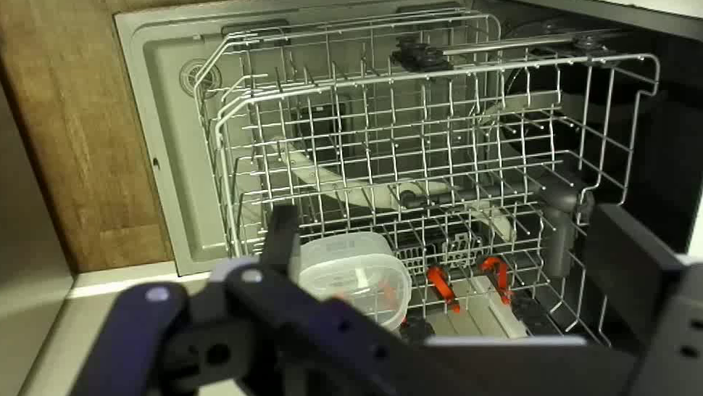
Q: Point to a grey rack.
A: (380, 80)
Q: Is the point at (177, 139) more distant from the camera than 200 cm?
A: no
